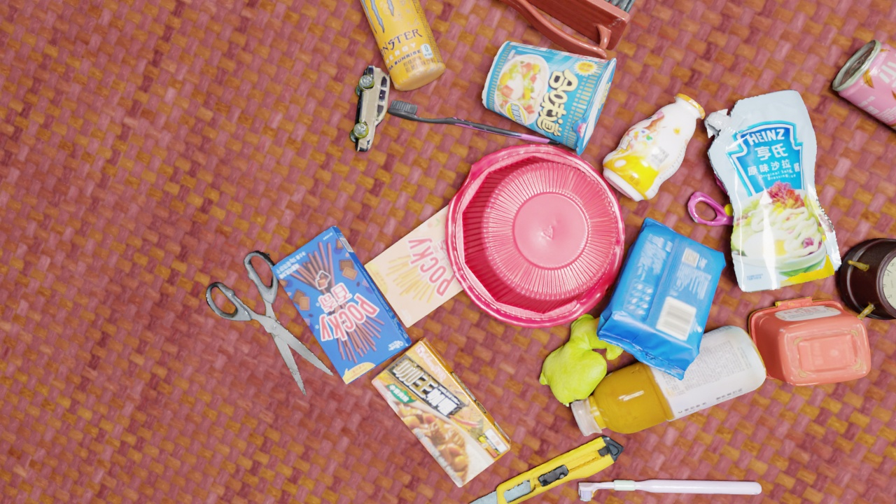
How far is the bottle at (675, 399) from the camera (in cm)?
65.5
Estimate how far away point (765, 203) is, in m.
0.618
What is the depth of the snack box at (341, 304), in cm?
71.5
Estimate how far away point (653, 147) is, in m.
0.611
